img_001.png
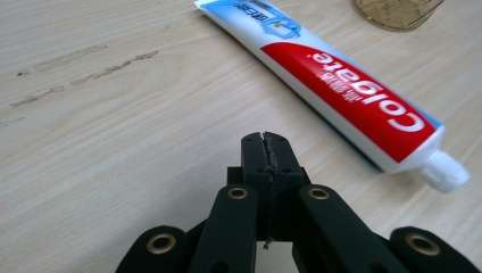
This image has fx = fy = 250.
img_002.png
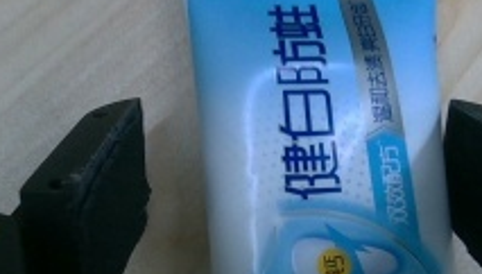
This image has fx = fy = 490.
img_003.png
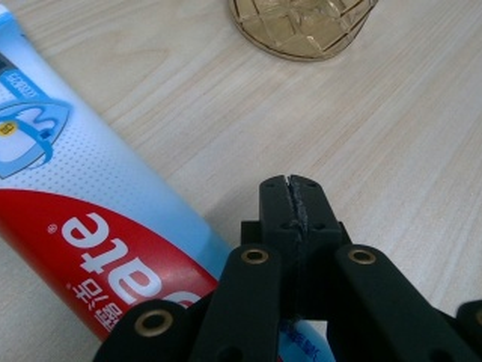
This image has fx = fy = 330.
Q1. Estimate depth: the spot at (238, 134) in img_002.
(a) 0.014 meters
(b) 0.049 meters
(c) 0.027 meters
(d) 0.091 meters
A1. (d) 0.091 meters

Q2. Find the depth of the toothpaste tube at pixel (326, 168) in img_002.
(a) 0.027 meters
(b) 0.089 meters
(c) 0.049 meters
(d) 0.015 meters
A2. (b) 0.089 meters

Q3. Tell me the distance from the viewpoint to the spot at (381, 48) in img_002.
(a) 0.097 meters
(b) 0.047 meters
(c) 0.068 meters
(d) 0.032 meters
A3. (a) 0.097 meters

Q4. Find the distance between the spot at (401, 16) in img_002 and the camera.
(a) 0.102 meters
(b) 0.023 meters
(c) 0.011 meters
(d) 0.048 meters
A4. (a) 0.102 meters

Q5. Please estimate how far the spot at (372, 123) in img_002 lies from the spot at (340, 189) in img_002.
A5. 0.014 meters

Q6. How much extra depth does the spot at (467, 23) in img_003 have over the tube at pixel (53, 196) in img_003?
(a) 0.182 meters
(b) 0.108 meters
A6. (b) 0.108 meters

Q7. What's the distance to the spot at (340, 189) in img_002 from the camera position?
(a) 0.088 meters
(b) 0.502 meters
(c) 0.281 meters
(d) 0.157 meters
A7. (a) 0.088 meters

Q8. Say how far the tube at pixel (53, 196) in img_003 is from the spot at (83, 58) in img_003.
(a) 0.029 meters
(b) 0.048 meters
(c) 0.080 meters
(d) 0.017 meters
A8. (c) 0.080 meters

